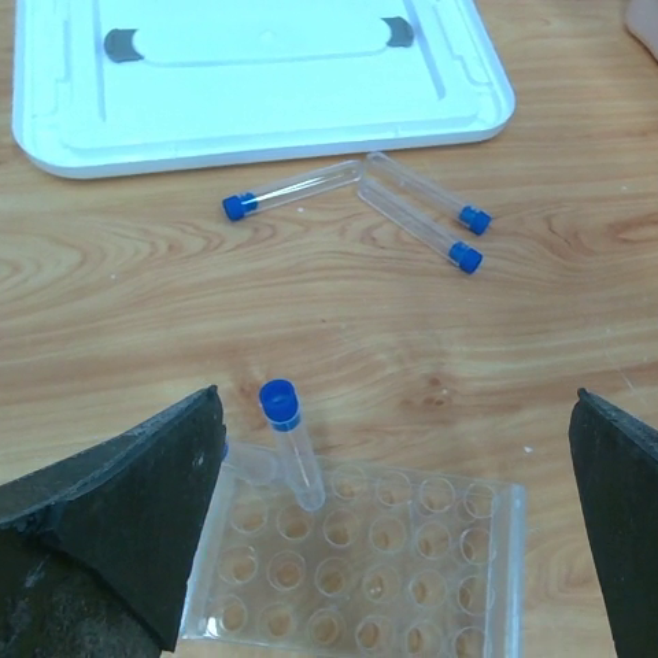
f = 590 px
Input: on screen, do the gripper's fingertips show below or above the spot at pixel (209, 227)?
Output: Below
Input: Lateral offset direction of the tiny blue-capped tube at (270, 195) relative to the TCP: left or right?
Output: Left
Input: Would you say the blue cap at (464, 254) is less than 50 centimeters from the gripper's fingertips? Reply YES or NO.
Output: YES
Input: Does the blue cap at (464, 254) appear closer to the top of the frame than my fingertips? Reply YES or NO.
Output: YES
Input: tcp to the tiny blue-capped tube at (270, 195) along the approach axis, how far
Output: 19.7 centimeters
